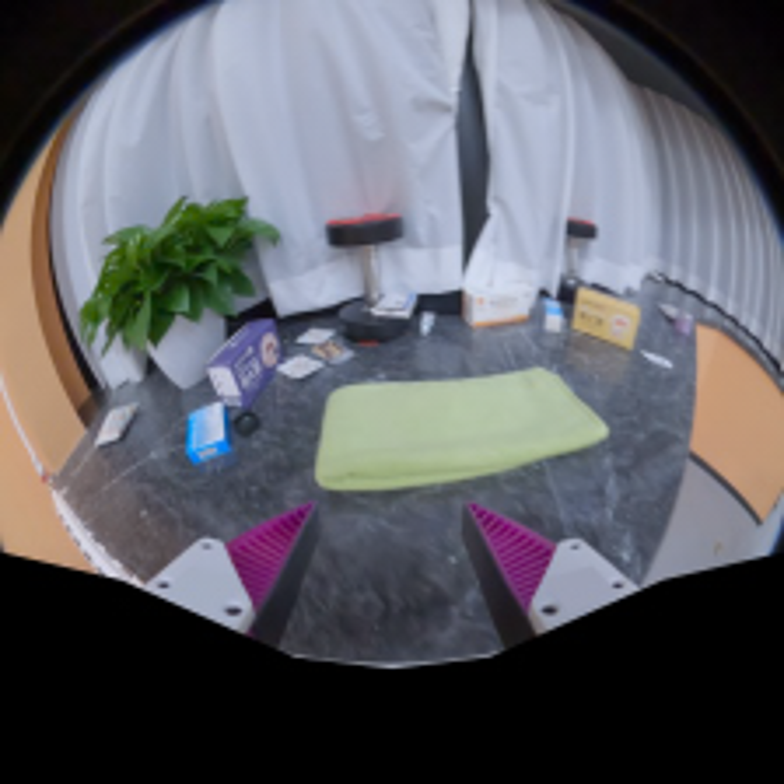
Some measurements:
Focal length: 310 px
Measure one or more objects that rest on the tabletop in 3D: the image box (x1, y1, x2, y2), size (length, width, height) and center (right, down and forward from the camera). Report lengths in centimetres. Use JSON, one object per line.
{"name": "green folded towel", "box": [315, 368, 609, 490], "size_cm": [38.0, 18.0, 3.9], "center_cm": [9.9, 4.0, 41.3]}

